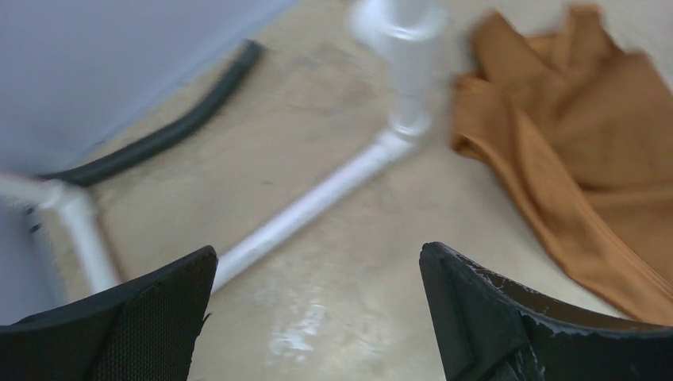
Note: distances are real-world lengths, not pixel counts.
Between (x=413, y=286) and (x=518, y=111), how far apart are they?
0.617 ft

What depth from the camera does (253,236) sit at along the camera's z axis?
0.342 metres

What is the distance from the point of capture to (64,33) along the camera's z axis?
0.356 meters

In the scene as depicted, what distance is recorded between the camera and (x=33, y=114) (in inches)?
15.85

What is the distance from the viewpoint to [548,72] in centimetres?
32.4

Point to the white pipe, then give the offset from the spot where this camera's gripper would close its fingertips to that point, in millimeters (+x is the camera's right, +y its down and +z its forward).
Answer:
[317,203], offset (-16, -15, 189)

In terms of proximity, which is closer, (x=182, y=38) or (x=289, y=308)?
(x=289, y=308)

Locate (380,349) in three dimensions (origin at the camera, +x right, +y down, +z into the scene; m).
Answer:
(0.036, 0.145, 0.317)

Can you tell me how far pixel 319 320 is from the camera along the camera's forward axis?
0.335 m

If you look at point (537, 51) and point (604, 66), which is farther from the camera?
point (537, 51)

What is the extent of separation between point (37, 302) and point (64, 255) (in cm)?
6.6

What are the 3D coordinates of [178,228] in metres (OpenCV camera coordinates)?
(-0.188, 0.040, 0.391)

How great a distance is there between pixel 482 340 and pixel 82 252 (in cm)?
43.4

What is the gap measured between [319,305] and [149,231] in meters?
0.223

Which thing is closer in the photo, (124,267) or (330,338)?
(330,338)

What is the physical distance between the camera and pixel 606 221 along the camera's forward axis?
0.949 ft

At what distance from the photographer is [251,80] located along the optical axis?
422 mm

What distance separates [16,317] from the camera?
0.392 metres
